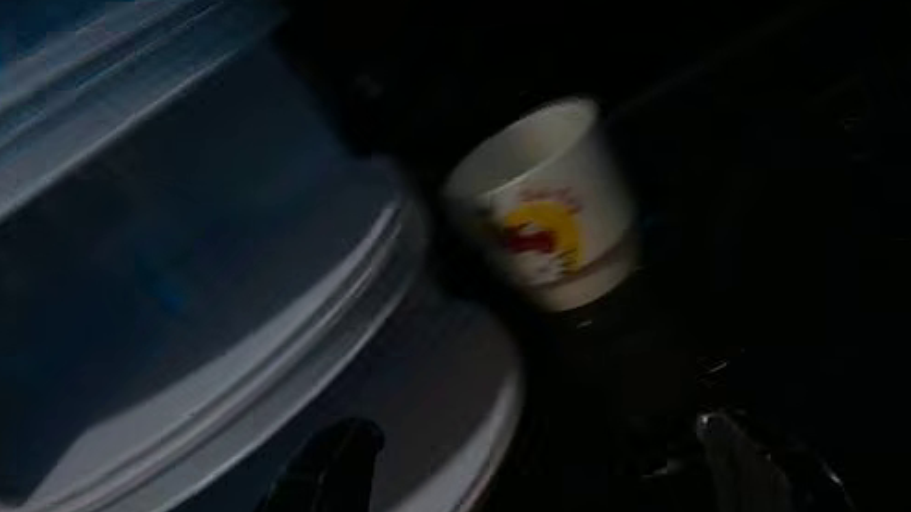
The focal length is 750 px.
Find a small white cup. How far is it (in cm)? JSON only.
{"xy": [540, 198], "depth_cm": 36.7}
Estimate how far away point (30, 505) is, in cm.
28.0
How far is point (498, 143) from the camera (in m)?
0.425
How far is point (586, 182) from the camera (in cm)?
36.8
